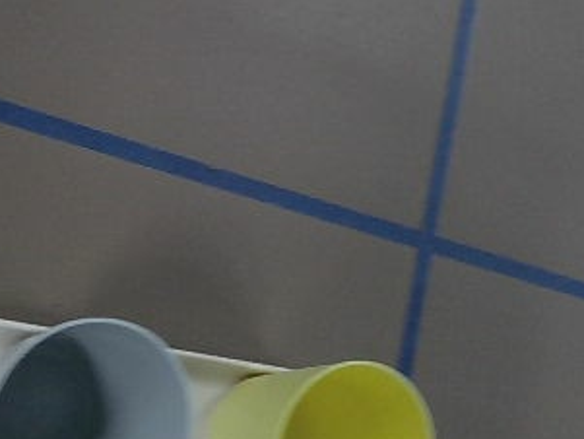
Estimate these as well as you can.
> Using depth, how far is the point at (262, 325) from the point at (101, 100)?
131 mm
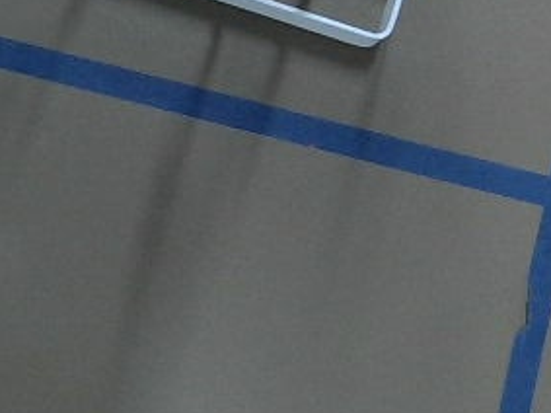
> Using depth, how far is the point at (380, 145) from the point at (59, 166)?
103 mm
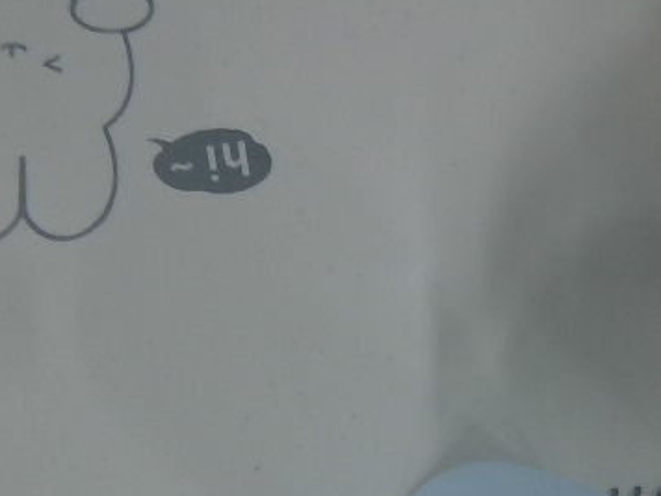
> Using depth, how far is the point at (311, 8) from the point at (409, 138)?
41 mm
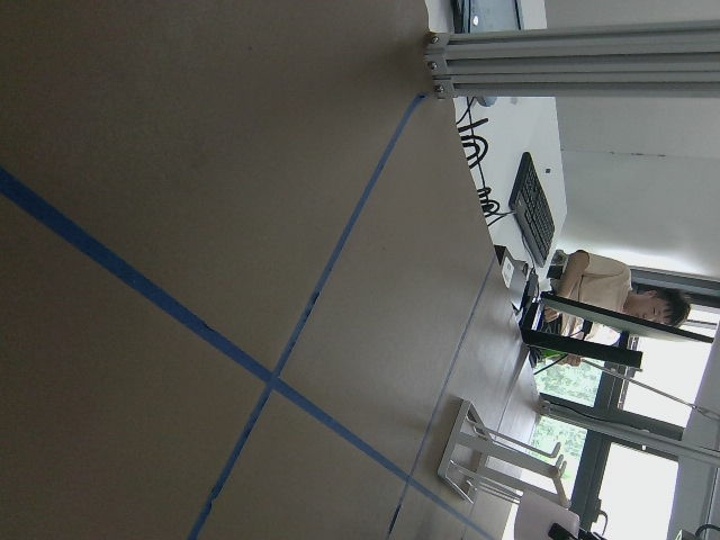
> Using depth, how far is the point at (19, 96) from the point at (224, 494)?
317 mm
